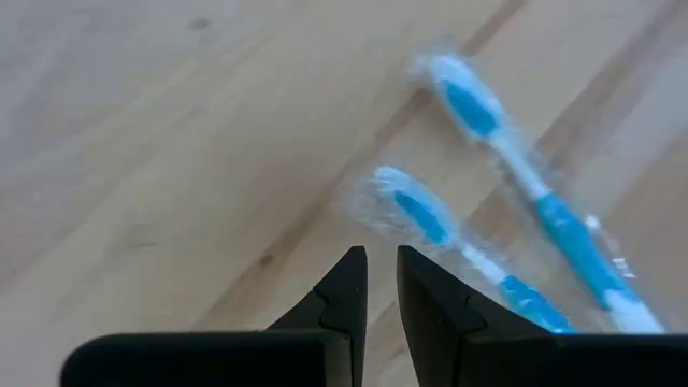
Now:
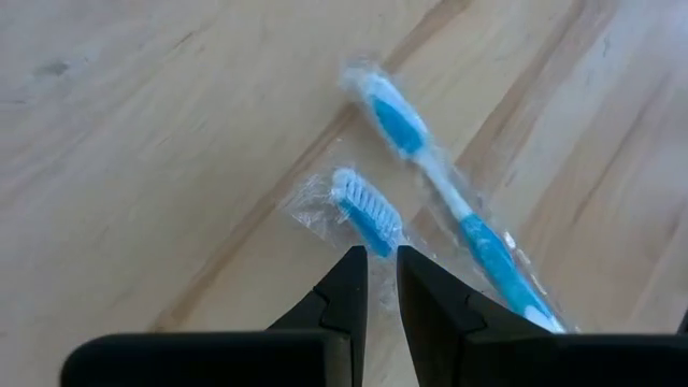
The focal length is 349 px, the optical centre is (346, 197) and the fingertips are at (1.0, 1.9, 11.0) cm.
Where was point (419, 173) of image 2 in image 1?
[492, 155]
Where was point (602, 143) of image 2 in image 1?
out of view
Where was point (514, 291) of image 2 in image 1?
[593, 274]
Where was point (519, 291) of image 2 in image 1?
[598, 274]
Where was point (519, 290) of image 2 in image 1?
[598, 273]
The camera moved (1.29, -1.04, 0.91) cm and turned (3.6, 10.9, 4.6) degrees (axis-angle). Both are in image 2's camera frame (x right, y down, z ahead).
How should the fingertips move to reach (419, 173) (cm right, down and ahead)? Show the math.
In image 1: (492, 155)
Lens distortion: small
With the camera's turn undone = (492, 155) rotated by (-3.6, -10.9, -4.6) degrees = (416, 171)
Disparity in x = 416 - 419 = -3 px, too small to triangulate
Depth by eye: about 12.9 cm
Right of the camera = (x - centre x) * depth / focal length = (419 - 346) * 12.9 / 349 = 2.7 cm
Down from the camera = (y - centre y) * depth / focal length = (173 - 197) * 12.9 / 349 = -0.9 cm
Offset = (right, down, depth) - fingertips = (2.7, -0.9, 12.9) - (1.0, 1.9, 11.0) = (1.7, -2.8, 1.9) cm
Between the fingers? no
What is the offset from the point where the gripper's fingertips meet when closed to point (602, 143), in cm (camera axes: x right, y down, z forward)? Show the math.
In image 1: out of view, so can't triangulate
Depth by eye: about 16.8 cm
Right of the camera: about 12.5 cm
Down from the camera: about -2.6 cm
Offset = (right, down, depth) - fingertips = (12.5, -2.6, 16.8) - (1.0, 1.9, 11.0) = (11.5, -4.5, 5.8) cm
Between the fingers? no
